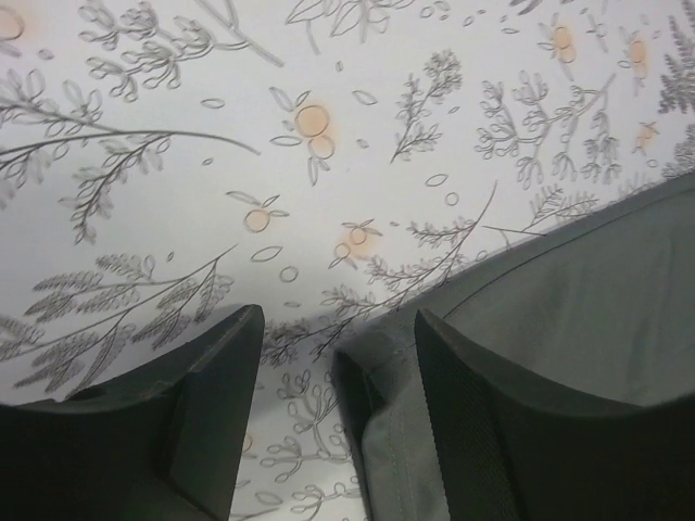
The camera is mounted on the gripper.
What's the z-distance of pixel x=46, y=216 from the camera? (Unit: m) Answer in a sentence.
Pixel x=46, y=216 has a depth from the camera of 0.125m.

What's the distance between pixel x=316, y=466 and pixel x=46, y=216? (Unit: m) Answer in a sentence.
From pixel x=316, y=466 to pixel x=46, y=216 it is 0.129m.

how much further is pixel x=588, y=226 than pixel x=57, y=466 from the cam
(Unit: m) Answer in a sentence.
The distance from the camera to pixel x=588, y=226 exceeds that to pixel x=57, y=466 by 0.171m.

